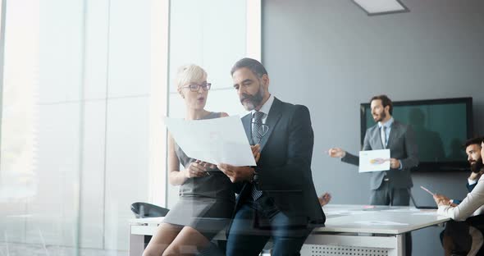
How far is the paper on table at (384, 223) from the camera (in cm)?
220.8
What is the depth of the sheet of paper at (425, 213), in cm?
308.6
